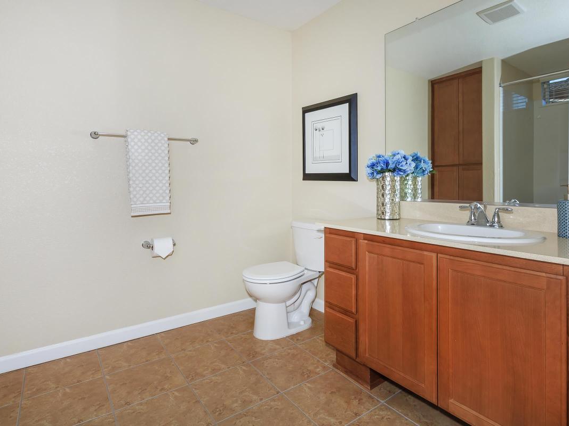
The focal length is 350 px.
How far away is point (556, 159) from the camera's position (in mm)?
1454

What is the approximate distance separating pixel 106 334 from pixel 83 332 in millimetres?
137

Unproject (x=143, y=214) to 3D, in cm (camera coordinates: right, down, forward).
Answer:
(-91, 1, 232)

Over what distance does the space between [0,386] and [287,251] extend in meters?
2.05

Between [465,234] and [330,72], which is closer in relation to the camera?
[465,234]

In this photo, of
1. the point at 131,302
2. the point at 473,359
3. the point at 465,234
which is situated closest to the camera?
the point at 473,359

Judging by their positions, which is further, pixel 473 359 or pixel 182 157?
pixel 182 157

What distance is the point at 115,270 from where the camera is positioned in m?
2.37

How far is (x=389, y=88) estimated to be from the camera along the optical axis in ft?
7.22

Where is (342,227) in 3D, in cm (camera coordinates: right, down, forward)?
(30, 8, 182)

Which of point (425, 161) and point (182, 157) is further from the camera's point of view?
point (182, 157)

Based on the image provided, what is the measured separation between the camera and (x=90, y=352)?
7.49 ft

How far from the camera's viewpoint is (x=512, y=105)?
62.7 inches

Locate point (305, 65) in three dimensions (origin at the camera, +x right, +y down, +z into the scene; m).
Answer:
(0.18, -1.23, 2.92)

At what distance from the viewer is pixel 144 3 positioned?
2.38 metres

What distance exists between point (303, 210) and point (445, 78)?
1.49 metres

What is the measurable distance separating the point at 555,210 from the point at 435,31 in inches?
45.3

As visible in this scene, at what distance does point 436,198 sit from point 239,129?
1608mm

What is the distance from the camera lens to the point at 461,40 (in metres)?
1.82

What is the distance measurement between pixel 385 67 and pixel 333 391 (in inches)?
76.0

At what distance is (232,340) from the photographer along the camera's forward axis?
7.83 feet

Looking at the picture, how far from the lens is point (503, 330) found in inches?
45.9

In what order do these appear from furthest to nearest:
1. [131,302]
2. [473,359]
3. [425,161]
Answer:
[131,302] > [425,161] > [473,359]
